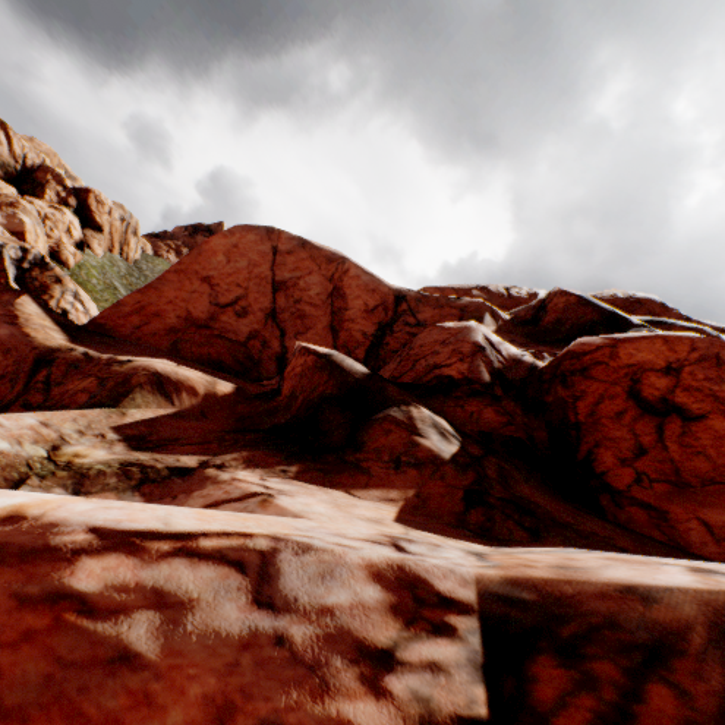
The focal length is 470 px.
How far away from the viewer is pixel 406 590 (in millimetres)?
4081

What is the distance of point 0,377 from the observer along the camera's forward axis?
46.0ft

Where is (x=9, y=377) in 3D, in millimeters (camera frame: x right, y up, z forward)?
(-11215, -472, 14000)

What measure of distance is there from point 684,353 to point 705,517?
4194 mm

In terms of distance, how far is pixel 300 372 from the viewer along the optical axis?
1502cm

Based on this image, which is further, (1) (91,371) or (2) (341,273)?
(2) (341,273)

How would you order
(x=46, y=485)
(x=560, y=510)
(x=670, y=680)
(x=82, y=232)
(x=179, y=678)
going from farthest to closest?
(x=82, y=232) → (x=560, y=510) → (x=46, y=485) → (x=670, y=680) → (x=179, y=678)

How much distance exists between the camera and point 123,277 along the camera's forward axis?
165 ft

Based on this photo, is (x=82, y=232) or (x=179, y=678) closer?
(x=179, y=678)

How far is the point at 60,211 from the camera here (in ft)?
150

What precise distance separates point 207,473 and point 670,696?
822 centimetres

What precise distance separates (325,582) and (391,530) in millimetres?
2896

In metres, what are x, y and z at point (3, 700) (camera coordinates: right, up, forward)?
(-2.31, -2.17, 2.65)

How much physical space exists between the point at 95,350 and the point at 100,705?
15.4 m

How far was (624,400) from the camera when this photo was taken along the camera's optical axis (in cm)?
1295

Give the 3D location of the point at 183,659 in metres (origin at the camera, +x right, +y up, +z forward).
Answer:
(-1.19, -1.98, 2.87)

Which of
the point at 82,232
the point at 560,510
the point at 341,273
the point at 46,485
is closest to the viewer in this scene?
the point at 46,485

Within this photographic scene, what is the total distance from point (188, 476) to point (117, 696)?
7.02 metres

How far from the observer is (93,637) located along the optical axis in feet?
9.29

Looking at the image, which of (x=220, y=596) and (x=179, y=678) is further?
(x=220, y=596)

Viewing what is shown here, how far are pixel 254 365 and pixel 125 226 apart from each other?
4103 centimetres

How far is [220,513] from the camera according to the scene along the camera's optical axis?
17.8 ft

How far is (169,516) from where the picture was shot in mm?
4581
